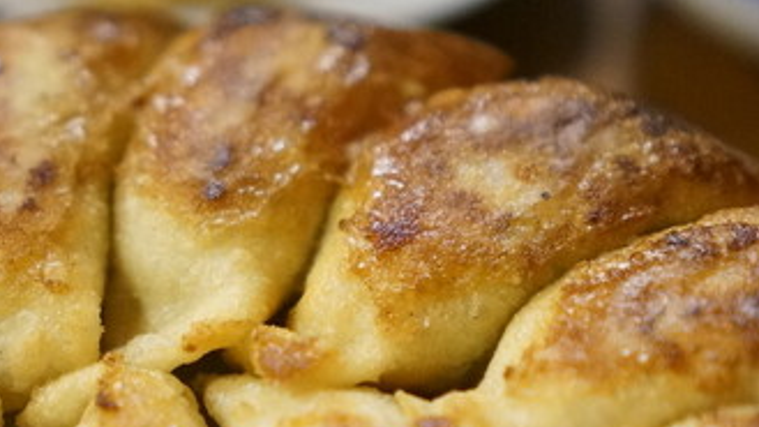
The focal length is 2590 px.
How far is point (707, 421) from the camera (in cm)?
32.2
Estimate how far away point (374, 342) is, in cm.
33.7
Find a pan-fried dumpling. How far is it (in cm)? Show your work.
Pixel: (487, 227)
Edges: (252, 351), (686, 125)
Span in pixels = √((686 - 252)² + (351 - 125)²) = 489 px
True span ≈ 6.5 cm
Depth = focal length × true span / span in pixels = 2590 × 6.5 / 489 = 34.4 cm
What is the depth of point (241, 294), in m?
0.343
